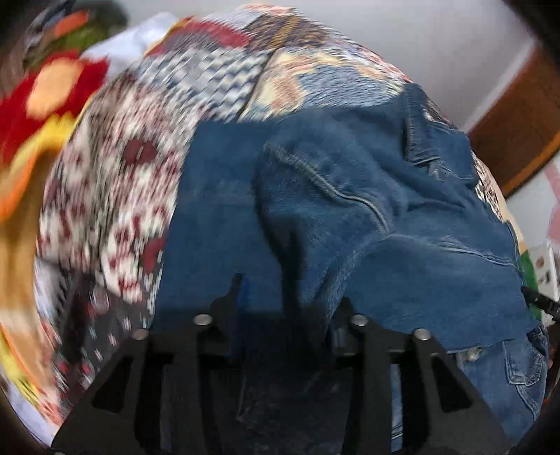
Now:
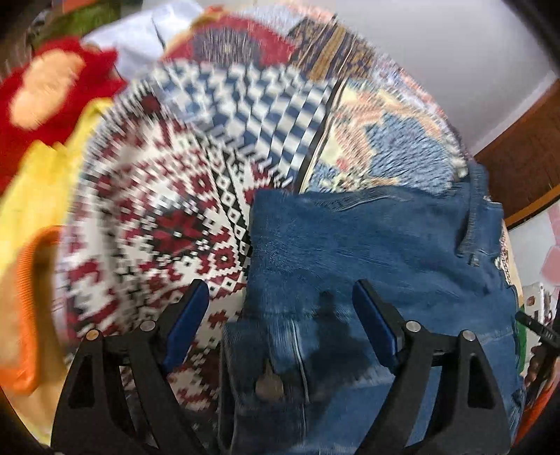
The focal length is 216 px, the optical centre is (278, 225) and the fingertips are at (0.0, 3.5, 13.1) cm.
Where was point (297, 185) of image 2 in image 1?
[233, 121]
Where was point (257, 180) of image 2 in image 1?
[199, 119]
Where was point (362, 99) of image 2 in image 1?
[296, 59]
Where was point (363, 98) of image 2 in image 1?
[298, 58]
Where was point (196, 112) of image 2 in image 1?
[158, 82]
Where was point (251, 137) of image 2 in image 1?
[196, 92]
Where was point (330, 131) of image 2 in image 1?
[264, 82]
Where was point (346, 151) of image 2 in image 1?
[279, 95]
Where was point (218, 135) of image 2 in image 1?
[172, 93]
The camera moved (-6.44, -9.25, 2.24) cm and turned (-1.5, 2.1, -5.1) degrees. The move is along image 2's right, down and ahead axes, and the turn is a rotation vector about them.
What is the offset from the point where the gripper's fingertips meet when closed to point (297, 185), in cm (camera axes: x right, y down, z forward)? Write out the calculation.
Same point in image 1: (233, 121)
Lens distortion: too large to triangulate
Estimated depth ≈ 19.8 cm
Right of the camera = (x - centre x) * depth / focal length = (297 - 278) * 19.8 / 216 = 1.7 cm
Down from the camera = (y - centre y) * depth / focal length = (185 - 225) * 19.8 / 216 = -3.7 cm
From the fingertips = (right, down, depth) - fingertips = (1.7, -3.7, 19.8) - (0.0, 3.5, 13.1) = (1.7, -7.2, 6.7) cm
Between the fingers? no
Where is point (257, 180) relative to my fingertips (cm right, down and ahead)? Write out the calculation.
Same point in image 1: (199, 119)
Lens distortion: too large to triangulate
Estimated depth ≈ 17.7 cm
Right of the camera = (x - centre x) * depth / focal length = (257 - 278) * 17.7 / 216 = -1.7 cm
Down from the camera = (y - centre y) * depth / focal length = (180 - 225) * 17.7 / 216 = -3.7 cm
From the fingertips = (right, down, depth) - fingertips = (-1.7, -3.7, 17.7) - (0.0, 3.5, 13.1) = (-1.7, -7.2, 4.6) cm
Between the fingers? no
